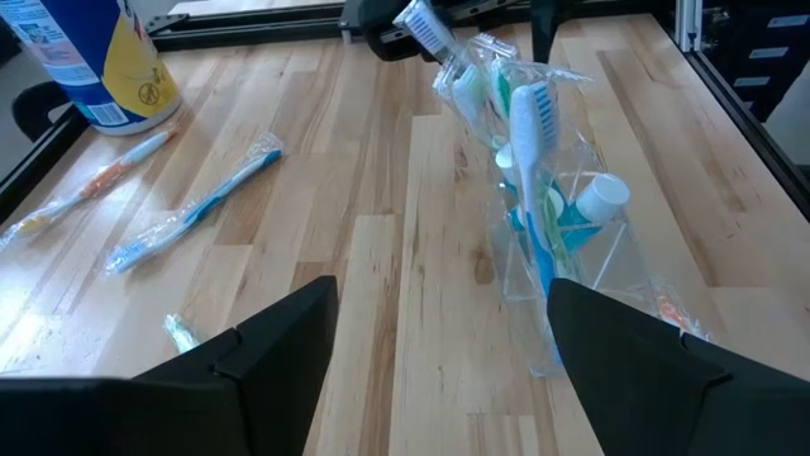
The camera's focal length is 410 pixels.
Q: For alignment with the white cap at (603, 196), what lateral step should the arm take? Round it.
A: I'd say 10 cm to the right.
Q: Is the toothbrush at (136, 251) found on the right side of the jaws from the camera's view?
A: No.
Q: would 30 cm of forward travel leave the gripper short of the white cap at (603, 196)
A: No.
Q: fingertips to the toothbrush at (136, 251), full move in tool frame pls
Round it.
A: It's 25 cm to the left, 8 cm down and 23 cm forward in the gripper's frame.
